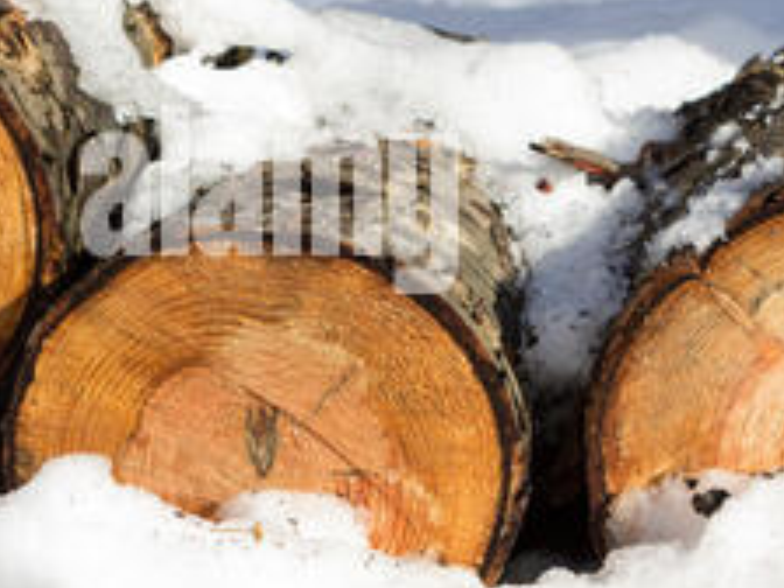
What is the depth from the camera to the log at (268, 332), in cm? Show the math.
Opposite edges: (9, 418), (531, 418)
Actual size parallel to the image plane ≈ 31.5 cm
Size in the image = 531 - 9 = 522 px
Focal length ≈ 6030 px
Distance from the camera = focal length * actual size / size in the image = 6030 * 31.5 / 522 = 363.9 cm
